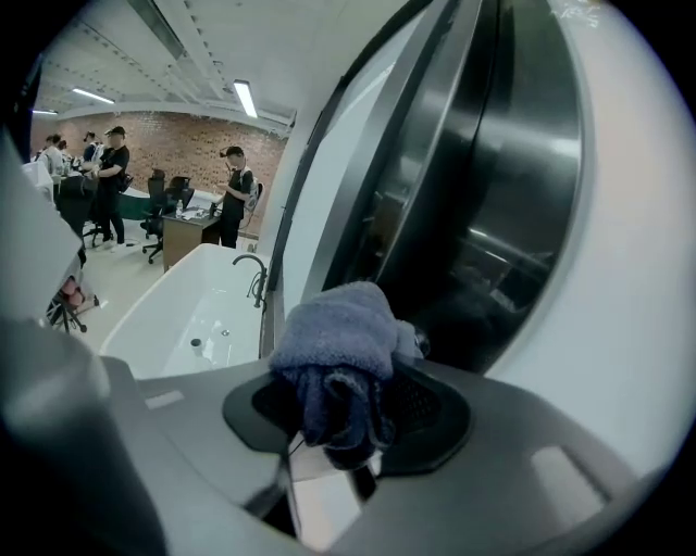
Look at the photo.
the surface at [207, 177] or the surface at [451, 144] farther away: The surface at [207, 177]
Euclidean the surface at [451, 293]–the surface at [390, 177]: 0.10m
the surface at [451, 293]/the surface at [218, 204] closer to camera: The surface at [451, 293]
